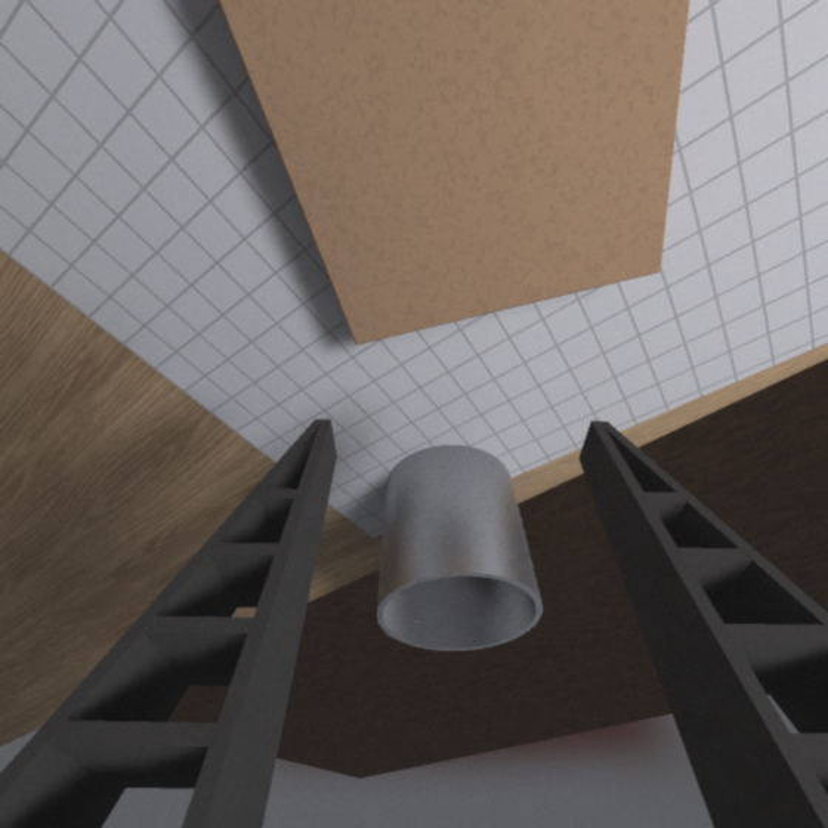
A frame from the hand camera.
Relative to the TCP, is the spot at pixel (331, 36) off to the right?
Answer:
No.
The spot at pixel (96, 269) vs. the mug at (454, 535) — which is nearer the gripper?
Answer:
In the comparison of the spot at pixel (96, 269) and the mug at (454, 535), the gripper's nearest is the mug at (454, 535).
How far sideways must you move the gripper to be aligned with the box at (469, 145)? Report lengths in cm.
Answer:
The TCP must translate sideways to align with the box at (469, 145), by 0.5 centimetres right.
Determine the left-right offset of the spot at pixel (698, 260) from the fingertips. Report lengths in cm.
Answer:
The left-right offset of the spot at pixel (698, 260) with respect to the end effector is 11.2 centimetres right.
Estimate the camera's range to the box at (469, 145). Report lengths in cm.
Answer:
From the viewpoint of this photo, the box at (469, 145) is 13.6 centimetres away.
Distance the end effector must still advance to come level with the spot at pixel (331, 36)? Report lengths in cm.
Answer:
Looking down the gripper's axis, the fingertips are behind the spot at pixel (331, 36) by 7.7 centimetres.
